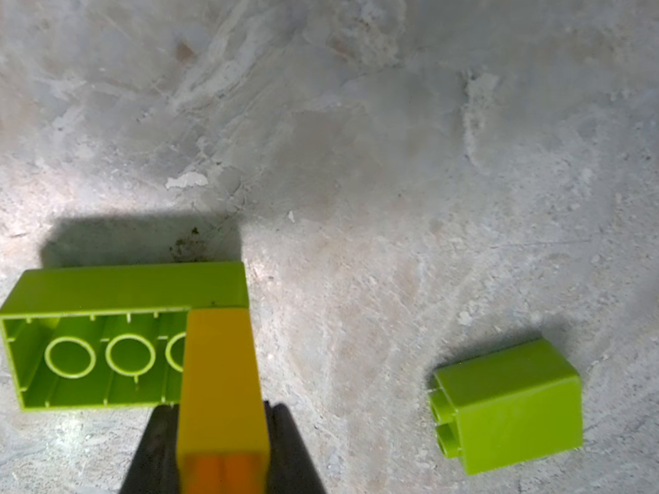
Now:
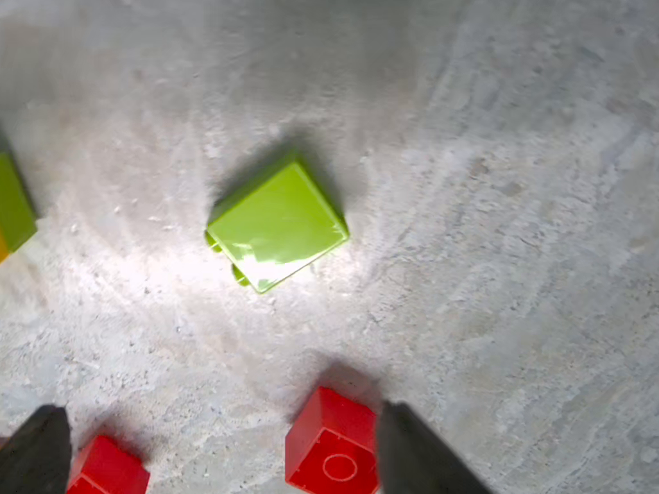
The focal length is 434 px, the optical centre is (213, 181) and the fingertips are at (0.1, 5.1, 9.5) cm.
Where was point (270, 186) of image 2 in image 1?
[542, 390]
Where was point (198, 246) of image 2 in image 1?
[397, 398]
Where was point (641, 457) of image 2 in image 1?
out of view
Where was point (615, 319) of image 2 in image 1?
out of view
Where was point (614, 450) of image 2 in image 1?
out of view
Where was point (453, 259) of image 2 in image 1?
[613, 455]
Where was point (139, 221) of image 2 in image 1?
[348, 362]
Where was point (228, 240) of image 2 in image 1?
[473, 429]
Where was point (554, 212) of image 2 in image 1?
out of view
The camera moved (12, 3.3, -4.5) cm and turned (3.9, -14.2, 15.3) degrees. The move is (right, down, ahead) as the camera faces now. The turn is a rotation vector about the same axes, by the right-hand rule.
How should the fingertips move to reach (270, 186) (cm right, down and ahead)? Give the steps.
Same point in image 1: (542, 390)
Lens distortion: small
Corrected for the turn = (542, 390) rotated by (-3.9, 14.2, -15.3) degrees = (845, 352)
Disparity in x = 845 − 270 = 575 px
Pixels from centre = 845 − 213 = 632 px
Depth = (focal length × move right − pixels from centre × move ahead) / disparity = (434 × 12 − 632 × (-4.5)) / 575 = (5208 − (-2844)) / 575 = 8052 / 575 = 14.0 cm
Right of the camera = (x − centre x) × depth / focal length = (270 − 213) × 14.0 / 434 = 1.8 cm
Down from the camera = (y − centre y) × depth / focal length = (186 − 181) × 14.0 / 434 = 0.2 cm
Offset = (right, down, depth) − fingertips = (1.8, 0.2, 14.0) − (0.1, 5.1, 9.5) = (1.7, -4.9, 4.5) cm
Between the fingers? no
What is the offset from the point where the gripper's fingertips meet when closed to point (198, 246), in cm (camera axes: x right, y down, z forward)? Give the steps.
Same point in image 1: (397, 398)
Lens distortion: small
Corrected for the turn = (397, 398) rotated by (-3.9, 14.2, -15.3) degrees = (623, 393)
Disparity in x = 623 − 198 = 425 px
Pixels from centre = 623 − 213 = 410 px
Depth = (focal length × move right − pixels from centre × move ahead) / disparity = (434 × 12 − 410 × (-4.5)) / 425 = (5208 − (-1845)) / 425 = 7053 / 425 = 16.6 cm
Right of the camera ≈ -0.6 cm
Down from the camera ≈ 2.3 cm
Offset = (right, down, depth) − fingertips = (-0.6, 2.3, 16.6) − (0.1, 5.1, 9.5) = (-0.7, -2.8, 7.1) cm
Between the fingers? no
